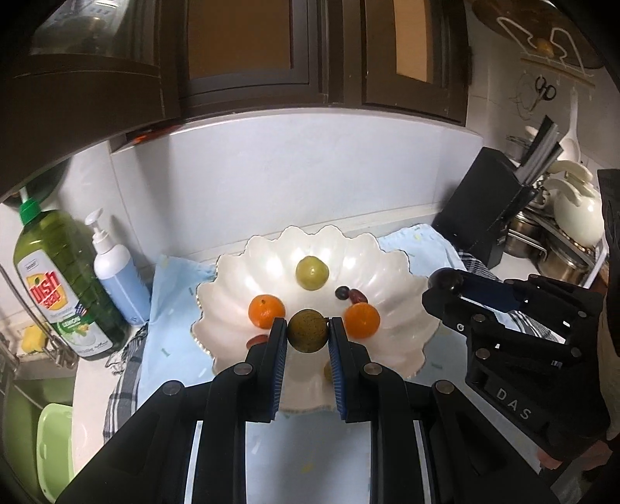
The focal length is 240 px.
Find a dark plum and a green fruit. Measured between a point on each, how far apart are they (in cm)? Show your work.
Dark plum: pixel (446, 279), depth ≈ 13.9 cm
Green fruit: pixel (312, 273), depth ≈ 33.1 cm
Gap across the image ≈ 8.5 cm
Depth gap = 33.1 − 13.9 = 19.2 cm
Total distance = √(gap across the image² + depth gap²) = √(8.5² + 19.2²) = 21.0 cm
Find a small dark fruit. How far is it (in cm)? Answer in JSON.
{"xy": [341, 293], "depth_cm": 33.4}
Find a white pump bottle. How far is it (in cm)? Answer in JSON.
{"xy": [116, 271], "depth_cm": 23.4}
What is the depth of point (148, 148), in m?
0.229
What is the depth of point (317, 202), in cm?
38.4
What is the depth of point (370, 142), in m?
0.350
